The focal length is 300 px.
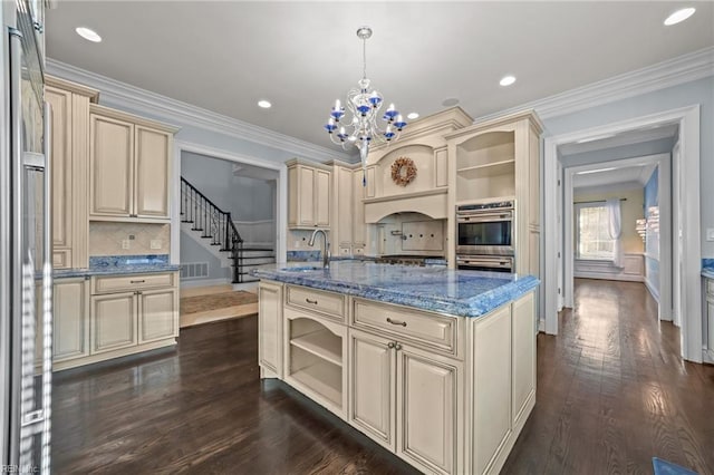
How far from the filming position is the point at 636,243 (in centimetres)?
806

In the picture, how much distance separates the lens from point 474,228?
3.68 meters

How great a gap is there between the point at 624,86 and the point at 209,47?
14.2 feet

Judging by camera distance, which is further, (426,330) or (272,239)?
(272,239)

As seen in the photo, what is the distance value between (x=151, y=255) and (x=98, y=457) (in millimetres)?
2489

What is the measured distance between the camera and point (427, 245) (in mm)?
4836

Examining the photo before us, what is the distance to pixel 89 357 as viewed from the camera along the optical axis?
8.95ft

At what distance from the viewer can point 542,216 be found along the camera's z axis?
382cm

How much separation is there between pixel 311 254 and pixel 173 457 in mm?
3930

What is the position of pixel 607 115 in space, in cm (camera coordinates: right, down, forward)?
(290, -142, 343)

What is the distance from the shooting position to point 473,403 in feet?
4.00

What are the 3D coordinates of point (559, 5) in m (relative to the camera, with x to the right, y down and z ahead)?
(1.52, -1.75, 2.23)

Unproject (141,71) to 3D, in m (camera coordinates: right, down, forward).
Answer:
(-2.30, -1.76, 3.16)

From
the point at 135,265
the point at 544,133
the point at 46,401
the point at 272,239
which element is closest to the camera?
the point at 46,401

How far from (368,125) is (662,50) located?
9.31 ft

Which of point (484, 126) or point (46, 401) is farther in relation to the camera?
point (484, 126)

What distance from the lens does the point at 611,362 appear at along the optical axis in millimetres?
2779

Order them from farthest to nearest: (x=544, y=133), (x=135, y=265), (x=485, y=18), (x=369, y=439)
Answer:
(x=544, y=133)
(x=135, y=265)
(x=485, y=18)
(x=369, y=439)

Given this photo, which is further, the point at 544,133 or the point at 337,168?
the point at 337,168

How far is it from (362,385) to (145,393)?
181cm

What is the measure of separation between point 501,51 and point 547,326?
10.5 feet

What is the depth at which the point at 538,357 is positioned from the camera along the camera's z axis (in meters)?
2.96

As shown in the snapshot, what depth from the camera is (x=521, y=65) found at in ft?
9.90
